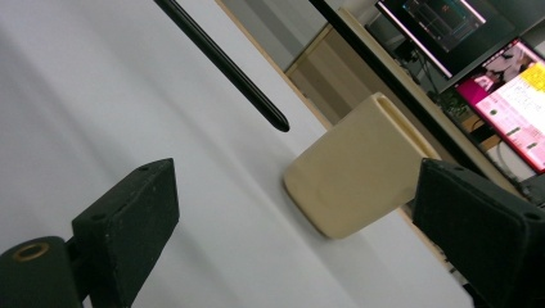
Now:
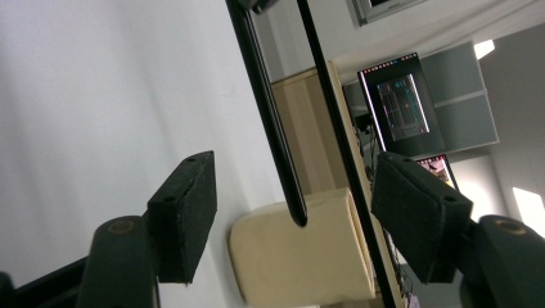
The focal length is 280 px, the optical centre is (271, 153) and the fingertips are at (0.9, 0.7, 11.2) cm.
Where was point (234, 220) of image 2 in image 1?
[284, 168]
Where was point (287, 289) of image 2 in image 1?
[353, 204]
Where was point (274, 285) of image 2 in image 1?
[340, 206]
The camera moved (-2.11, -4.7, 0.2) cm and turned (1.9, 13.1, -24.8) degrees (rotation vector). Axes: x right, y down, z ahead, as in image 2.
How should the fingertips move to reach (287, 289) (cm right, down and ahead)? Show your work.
In image 1: (353, 204)
Lens distortion: small
Corrected for the turn = (353, 204) rotated by (-1.9, -13.1, 24.8) degrees = (259, 227)
Parallax in y = 227 - 289 = -62 px
Pixels from centre = 227 - 153 = 74 px
Depth = (focal length * move down - pixels from centre * move ahead) / parallax = (280 * (-4.7) - 74 * 0.2) / (-62) = (-1316 - 14.8) / (-62) = -1330.8 / (-62) = 21.5 cm
Right of the camera = (x - centre x) * depth / focal length = (287 - 271) * 21.5 / 280 = 1.2 cm
Down from the camera = (y - centre y) * depth / focal length = (289 - 153) * 21.5 / 280 = 10.4 cm
From the fingertips = (right, down, depth) - fingertips = (1.2, 10.4, 21.5) - (0.9, 0.7, 11.2) = (0.3, 9.7, 10.3) cm
Between the fingers? no
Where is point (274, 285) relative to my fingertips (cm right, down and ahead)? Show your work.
In image 1: (340, 206)
Lens distortion: small
Corrected for the turn = (340, 206) rotated by (-1.9, -13.1, 24.8) degrees = (247, 225)
Parallax in y = 225 - 285 = -60 px
Pixels from centre = 225 - 153 = 72 px
Depth = (focal length * move down - pixels from centre * move ahead) / parallax = (280 * (-4.7) - 72 * 0.2) / (-60) = (-1316 - 14.4) / (-60) = -1330.4 / (-60) = 22.2 cm
Right of the camera = (x - centre x) * depth / focal length = (274 - 271) * 22.2 / 280 = 0.2 cm
Down from the camera = (y - centre y) * depth / focal length = (285 - 153) * 22.2 / 280 = 10.5 cm
From the fingertips = (right, down, depth) - fingertips = (0.2, 10.5, 22.2) - (0.9, 0.7, 11.2) = (-0.7, 9.8, 11.0) cm
Between the fingers? no
